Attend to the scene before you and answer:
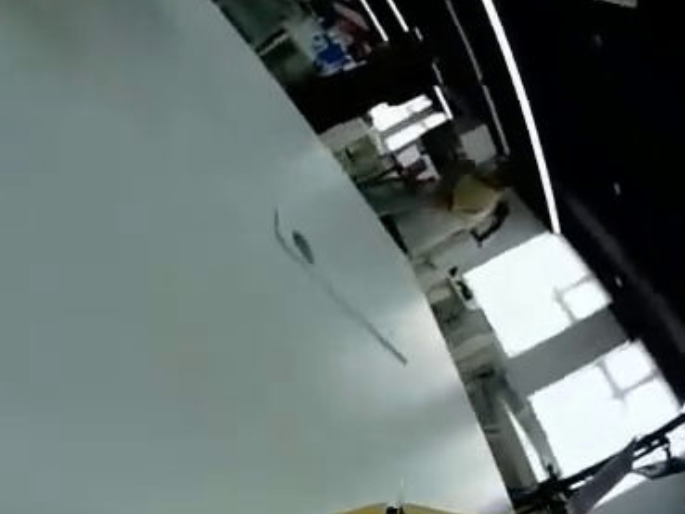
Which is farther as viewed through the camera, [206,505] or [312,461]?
[312,461]

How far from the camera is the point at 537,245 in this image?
5.596 metres

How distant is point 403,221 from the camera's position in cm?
227.9

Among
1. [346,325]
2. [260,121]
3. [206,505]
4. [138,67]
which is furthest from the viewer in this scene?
[260,121]

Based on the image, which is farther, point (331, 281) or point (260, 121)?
point (260, 121)

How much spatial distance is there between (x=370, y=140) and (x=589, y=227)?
11.167ft

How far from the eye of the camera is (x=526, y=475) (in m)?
1.715

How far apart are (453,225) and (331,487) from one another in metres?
2.145

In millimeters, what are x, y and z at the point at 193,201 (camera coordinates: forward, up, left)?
(269, 43, 107)

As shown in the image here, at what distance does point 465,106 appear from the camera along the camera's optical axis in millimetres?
6636

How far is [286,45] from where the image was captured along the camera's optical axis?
2.723 m

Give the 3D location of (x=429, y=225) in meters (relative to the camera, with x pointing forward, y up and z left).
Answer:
(2.247, 0.190, -0.501)

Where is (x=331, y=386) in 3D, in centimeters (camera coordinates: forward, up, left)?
(30.6, -10.4, 1.0)

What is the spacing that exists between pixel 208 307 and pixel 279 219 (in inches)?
7.66

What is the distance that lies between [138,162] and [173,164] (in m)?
0.042

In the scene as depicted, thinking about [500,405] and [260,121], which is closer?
[260,121]

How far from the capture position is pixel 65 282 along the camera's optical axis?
5.34 inches

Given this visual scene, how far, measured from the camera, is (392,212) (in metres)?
2.296

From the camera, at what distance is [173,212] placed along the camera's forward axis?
9.35 inches

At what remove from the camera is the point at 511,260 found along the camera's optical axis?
5.656 m

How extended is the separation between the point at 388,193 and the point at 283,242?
2.011m

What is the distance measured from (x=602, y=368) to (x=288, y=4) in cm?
522.7

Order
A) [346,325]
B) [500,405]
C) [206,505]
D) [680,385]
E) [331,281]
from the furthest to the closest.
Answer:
[680,385] → [500,405] → [331,281] → [346,325] → [206,505]
